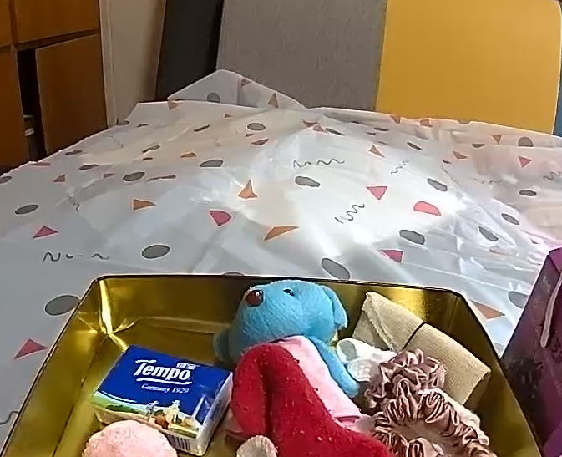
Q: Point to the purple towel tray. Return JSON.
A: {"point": null}
